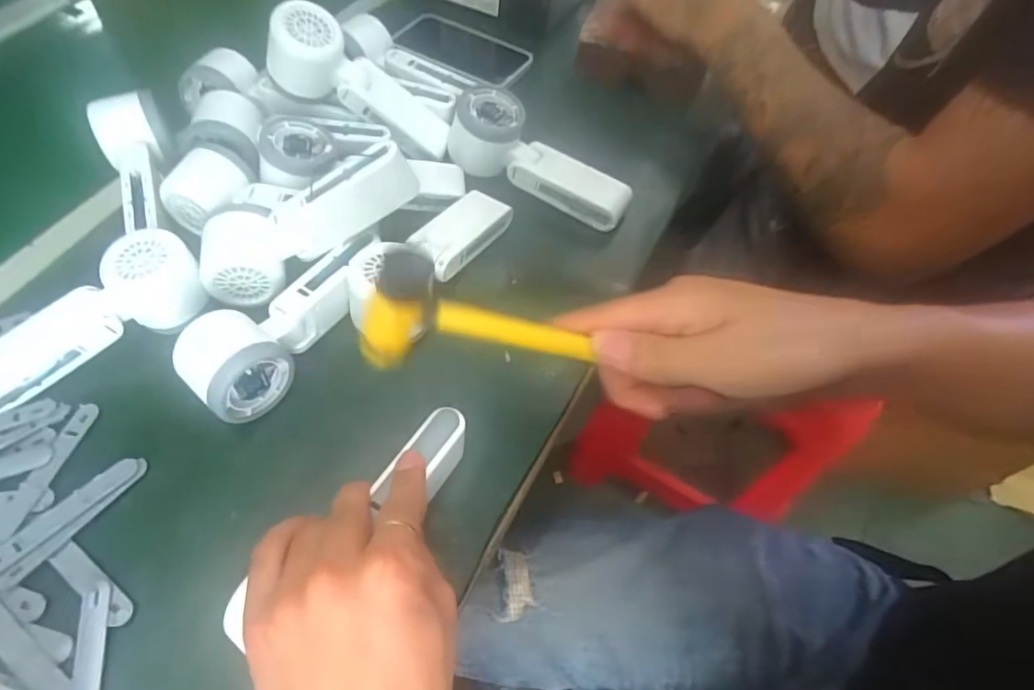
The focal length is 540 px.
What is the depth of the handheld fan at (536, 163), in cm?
46.1
